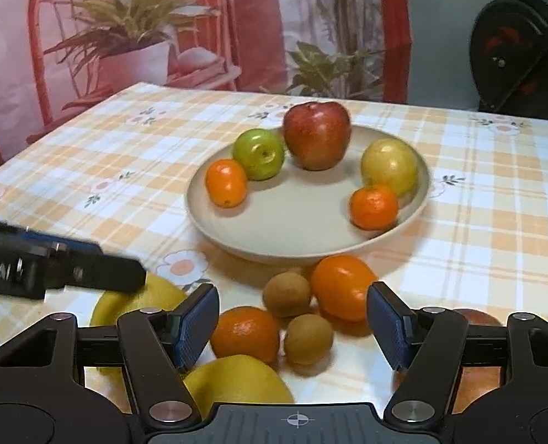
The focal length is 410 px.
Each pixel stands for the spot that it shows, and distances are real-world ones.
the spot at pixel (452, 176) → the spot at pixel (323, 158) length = 118 mm
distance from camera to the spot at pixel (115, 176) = 422 mm
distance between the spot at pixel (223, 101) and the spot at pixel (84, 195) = 253 mm
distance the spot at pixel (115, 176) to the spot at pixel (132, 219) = 96 mm
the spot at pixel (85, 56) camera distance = 668 mm
